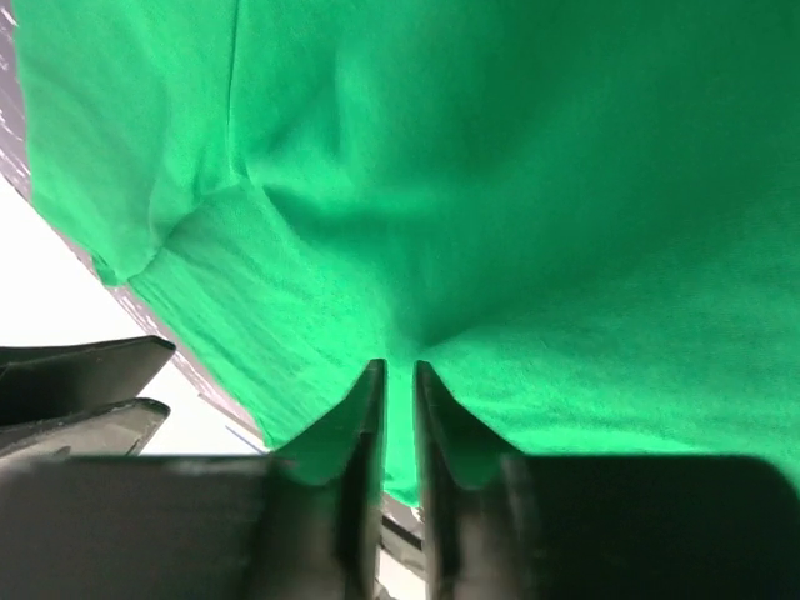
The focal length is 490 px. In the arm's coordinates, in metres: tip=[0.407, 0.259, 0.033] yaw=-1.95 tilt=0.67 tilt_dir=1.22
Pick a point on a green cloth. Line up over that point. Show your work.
Green cloth: pixel (538, 196)
Going straight down, the gripper lands at: (438, 327)
Offset right in the image ≈ 0.022 m
Offset up in the image ≈ 0.064 m
Image right, in the arm's axes = (cos(yaw), sin(yaw)) = (cos(-1.95), sin(-1.95)) = (-0.370, -0.929)
Image up, in the arm's axes = (-sin(yaw), cos(yaw)) = (0.929, -0.370)
Move = offset right * image right + offset up * image up = 0.022 * (-0.370, -0.929) + 0.064 * (0.929, -0.370) = (0.051, -0.044) m
Target = tip + move = (0.407, 0.259) + (0.051, -0.044) = (0.458, 0.215) m
Length of the move = sqrt(0.051^2 + (-0.044)^2) = 0.067 m
Lined up already (within 0.02 m)? 0.067 >= 0.02, so no
